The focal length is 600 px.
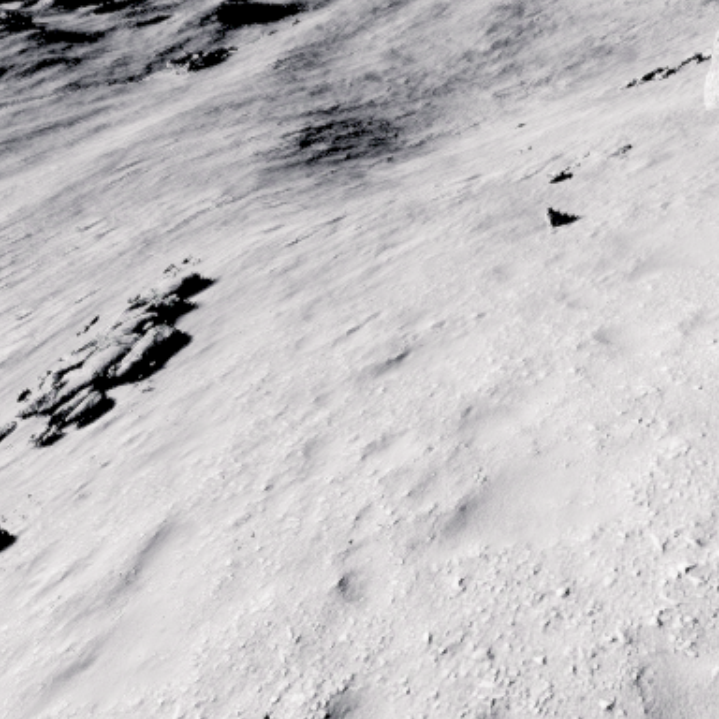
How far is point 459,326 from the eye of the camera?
394 inches

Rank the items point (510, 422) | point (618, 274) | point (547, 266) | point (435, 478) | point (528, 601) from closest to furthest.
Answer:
point (528, 601), point (435, 478), point (510, 422), point (618, 274), point (547, 266)

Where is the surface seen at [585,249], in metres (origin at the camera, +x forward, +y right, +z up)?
(11.14, 4.19, 2.00)

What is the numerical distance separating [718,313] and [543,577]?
4520 mm

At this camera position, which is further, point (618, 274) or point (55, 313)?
point (55, 313)

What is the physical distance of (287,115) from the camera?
58.3 meters

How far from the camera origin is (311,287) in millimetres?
15298

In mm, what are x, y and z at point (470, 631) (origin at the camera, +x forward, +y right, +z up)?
(4529, 873, -2137)

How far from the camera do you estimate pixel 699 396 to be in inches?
238

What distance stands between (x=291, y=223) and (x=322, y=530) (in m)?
19.3

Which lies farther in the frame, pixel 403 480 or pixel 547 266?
pixel 547 266

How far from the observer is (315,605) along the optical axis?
542 centimetres

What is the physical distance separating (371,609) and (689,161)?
13288 millimetres

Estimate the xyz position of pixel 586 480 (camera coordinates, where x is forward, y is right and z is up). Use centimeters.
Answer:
(559, 217, -116)

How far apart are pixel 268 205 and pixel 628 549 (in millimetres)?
26485

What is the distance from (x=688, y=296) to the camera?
7.99m

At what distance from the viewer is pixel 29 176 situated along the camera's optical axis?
66.2 m

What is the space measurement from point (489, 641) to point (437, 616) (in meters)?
0.52

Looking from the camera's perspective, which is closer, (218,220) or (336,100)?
(218,220)

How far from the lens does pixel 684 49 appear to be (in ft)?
149

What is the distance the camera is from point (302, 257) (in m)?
18.5

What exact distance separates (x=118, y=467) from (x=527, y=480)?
7097 mm

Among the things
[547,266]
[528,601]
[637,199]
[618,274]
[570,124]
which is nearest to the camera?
[528,601]
